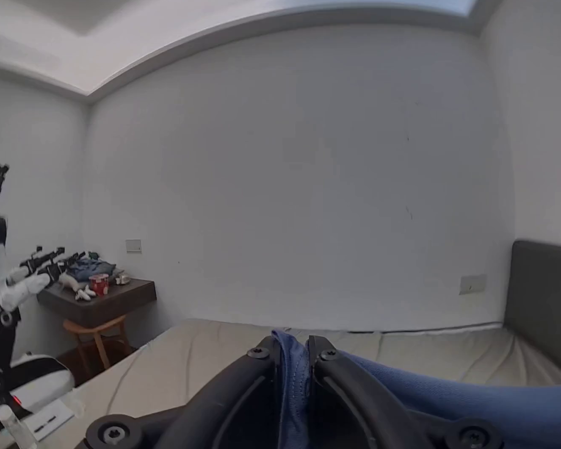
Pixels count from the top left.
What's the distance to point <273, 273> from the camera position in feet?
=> about 4.3ft
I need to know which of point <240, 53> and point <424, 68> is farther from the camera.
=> point <240, 53>
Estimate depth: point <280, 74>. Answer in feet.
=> about 4.1ft
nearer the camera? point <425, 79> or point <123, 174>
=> point <425, 79>
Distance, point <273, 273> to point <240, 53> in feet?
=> about 4.6ft
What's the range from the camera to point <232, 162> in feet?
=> about 4.4ft
